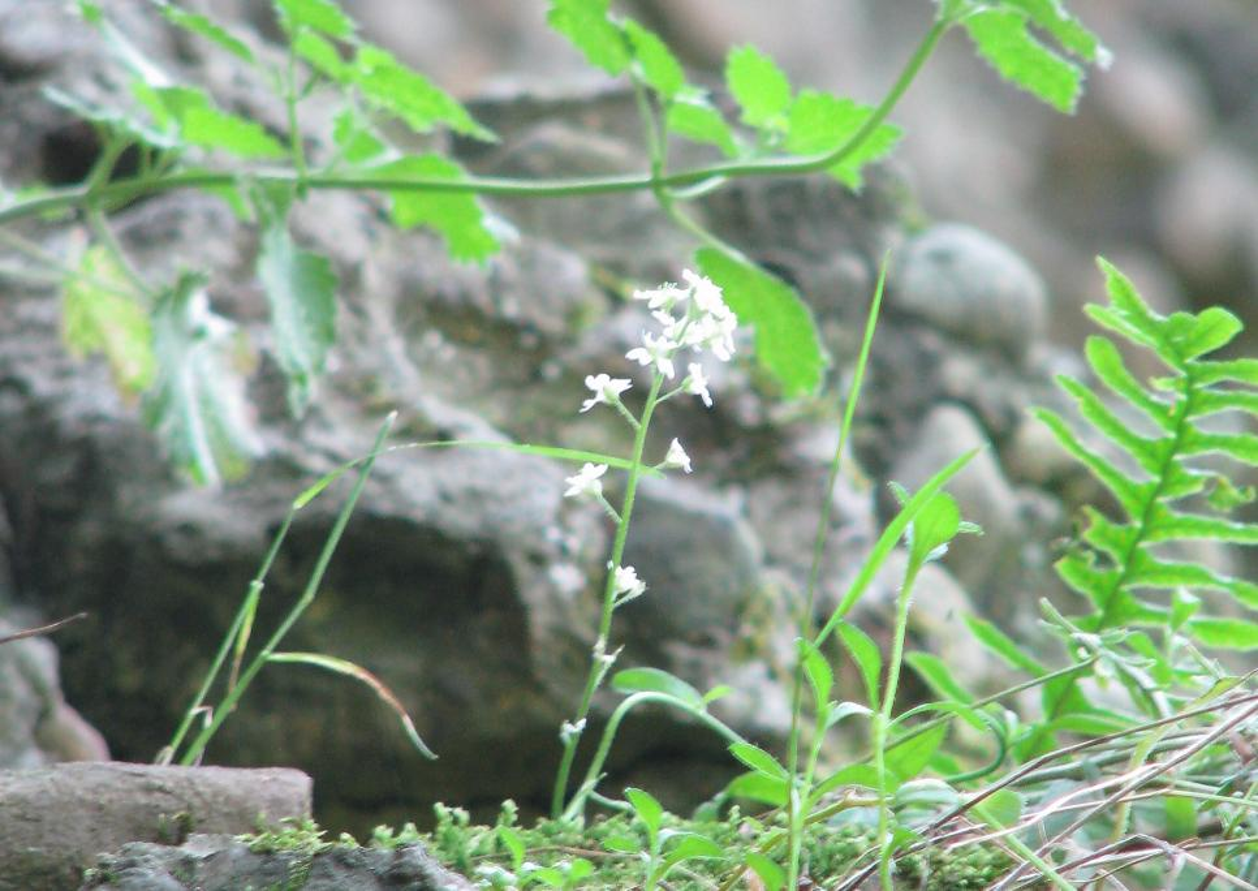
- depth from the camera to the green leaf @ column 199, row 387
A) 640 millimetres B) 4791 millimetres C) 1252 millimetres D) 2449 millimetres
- A
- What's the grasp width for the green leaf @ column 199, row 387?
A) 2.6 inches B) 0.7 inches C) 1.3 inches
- C
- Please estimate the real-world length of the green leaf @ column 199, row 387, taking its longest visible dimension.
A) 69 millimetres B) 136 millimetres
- A
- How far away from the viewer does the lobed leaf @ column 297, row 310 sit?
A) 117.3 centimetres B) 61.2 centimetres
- B
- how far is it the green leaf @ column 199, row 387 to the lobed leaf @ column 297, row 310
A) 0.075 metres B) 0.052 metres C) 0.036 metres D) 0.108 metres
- B
